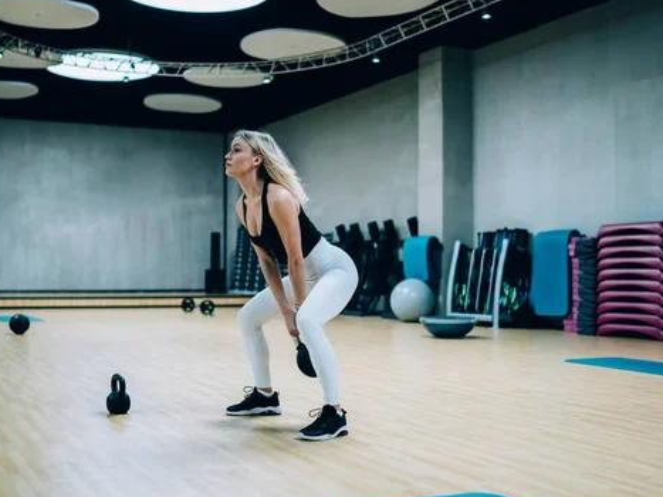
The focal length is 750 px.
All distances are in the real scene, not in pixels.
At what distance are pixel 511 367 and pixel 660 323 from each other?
8.89ft

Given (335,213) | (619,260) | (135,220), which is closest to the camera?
(619,260)

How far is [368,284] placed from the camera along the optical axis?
35.2 ft

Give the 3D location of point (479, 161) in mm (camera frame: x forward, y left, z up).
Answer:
(9734, -1890, 1120)

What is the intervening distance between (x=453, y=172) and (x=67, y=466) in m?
7.82

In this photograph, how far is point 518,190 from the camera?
908 cm

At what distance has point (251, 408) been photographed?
3.36m

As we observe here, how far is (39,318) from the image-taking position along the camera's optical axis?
936 centimetres

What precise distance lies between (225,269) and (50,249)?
3511mm

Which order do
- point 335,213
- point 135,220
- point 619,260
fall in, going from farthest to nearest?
point 135,220 > point 335,213 > point 619,260

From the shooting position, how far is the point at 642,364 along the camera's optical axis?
5.32m

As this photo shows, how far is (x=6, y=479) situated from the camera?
224 centimetres

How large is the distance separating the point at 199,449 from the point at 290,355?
9.92 feet

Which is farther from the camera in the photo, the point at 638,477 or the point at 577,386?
the point at 577,386

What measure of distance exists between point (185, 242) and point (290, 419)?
40.0 feet

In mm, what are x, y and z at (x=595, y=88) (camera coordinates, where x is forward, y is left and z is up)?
(8135, -2803, 1698)

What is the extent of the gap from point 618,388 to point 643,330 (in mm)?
3308

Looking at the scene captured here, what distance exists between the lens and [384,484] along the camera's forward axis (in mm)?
2269

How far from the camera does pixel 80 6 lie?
7569 millimetres

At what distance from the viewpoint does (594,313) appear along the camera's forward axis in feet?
25.4

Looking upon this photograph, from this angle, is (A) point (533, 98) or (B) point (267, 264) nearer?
(B) point (267, 264)

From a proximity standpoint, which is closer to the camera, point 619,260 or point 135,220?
point 619,260

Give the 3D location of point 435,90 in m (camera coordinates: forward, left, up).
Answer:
(9.74, -1.33, 2.04)
